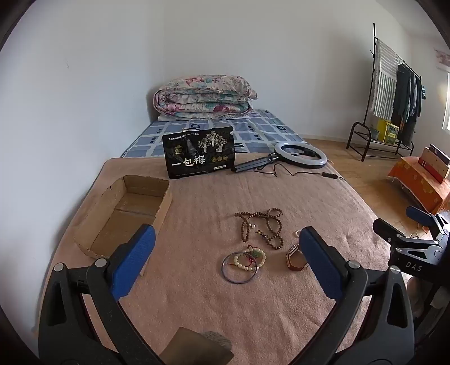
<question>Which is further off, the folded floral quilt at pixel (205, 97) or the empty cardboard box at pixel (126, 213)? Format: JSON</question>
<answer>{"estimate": "folded floral quilt"}</answer>
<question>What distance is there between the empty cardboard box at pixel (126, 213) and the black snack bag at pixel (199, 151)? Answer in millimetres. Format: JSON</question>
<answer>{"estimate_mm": 298}</answer>
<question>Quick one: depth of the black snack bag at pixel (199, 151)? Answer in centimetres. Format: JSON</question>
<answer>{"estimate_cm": 55.9}</answer>
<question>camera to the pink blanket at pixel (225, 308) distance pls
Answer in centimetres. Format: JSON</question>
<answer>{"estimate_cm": 24.0}</answer>
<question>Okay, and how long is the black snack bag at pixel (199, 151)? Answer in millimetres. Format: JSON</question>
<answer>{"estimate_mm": 233}</answer>
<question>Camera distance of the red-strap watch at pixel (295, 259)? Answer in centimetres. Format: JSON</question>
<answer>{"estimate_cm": 32.3}</answer>
